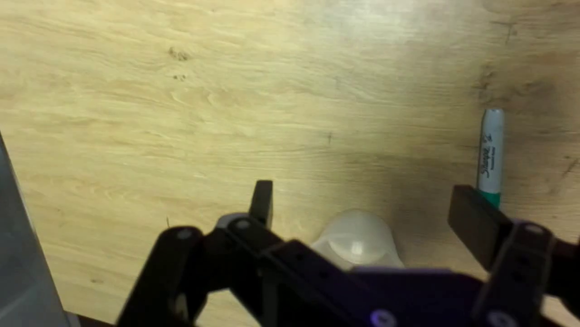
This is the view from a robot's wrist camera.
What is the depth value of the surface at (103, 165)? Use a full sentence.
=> From the look of it, the surface at (103, 165) is 0.498 meters from the camera.
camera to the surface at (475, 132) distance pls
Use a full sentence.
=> From the lens, the surface at (475, 132) is about 0.337 meters away.
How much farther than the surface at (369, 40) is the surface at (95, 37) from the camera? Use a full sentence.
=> From the viewpoint, the surface at (95, 37) is farther than the surface at (369, 40) by approximately 0.084 meters.
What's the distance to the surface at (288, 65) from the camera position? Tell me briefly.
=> The depth of the surface at (288, 65) is 0.361 meters.
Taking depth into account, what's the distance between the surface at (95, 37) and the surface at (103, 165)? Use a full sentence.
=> The surface at (95, 37) and the surface at (103, 165) are 0.184 meters apart.
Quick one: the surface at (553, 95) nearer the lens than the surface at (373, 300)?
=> No.
